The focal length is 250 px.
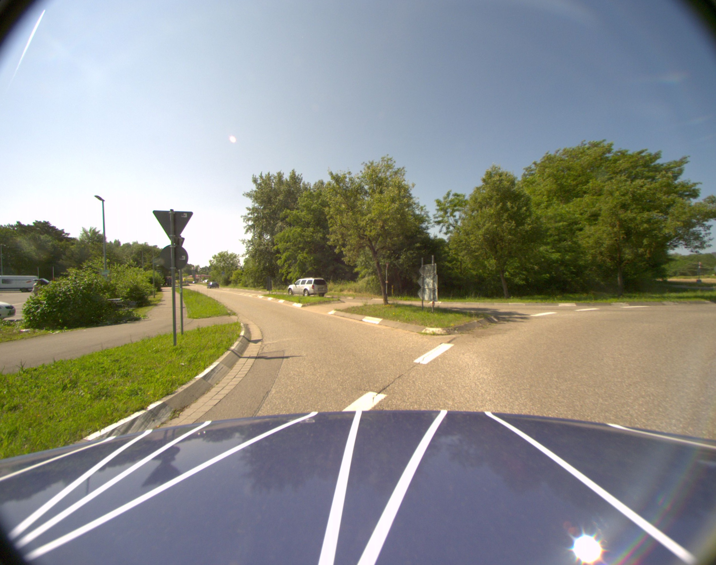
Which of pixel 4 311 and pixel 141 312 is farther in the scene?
pixel 141 312

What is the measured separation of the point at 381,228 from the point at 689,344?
28.4ft

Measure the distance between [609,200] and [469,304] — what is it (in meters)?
9.82

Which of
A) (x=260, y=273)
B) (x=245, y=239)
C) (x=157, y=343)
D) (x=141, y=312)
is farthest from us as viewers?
(x=260, y=273)

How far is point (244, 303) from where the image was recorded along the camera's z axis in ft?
61.5

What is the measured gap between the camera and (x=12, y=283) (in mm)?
38643

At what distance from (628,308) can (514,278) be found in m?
8.31

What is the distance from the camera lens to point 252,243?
3977 centimetres

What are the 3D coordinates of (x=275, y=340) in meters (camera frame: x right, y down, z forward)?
(-2.51, 1.64, 7.51)

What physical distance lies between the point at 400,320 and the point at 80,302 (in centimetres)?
1350

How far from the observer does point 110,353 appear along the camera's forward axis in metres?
6.50

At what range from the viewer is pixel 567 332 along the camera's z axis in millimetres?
7333

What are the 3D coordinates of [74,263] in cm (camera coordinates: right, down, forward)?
(-7211, -562, 6362)

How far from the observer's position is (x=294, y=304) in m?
16.2

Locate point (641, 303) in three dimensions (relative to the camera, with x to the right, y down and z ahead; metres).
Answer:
(14.63, 0.96, 13.06)

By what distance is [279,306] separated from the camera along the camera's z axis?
55.0 feet

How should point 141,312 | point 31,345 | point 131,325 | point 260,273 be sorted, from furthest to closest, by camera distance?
point 260,273 → point 141,312 → point 131,325 → point 31,345

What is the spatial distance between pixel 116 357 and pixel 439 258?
20.8 m

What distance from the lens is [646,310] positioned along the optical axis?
454 inches

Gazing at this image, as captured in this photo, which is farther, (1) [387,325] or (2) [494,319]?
(2) [494,319]

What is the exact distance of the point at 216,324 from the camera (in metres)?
10.5

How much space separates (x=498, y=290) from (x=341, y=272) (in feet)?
62.0

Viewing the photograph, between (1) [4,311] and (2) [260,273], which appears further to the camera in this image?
(2) [260,273]
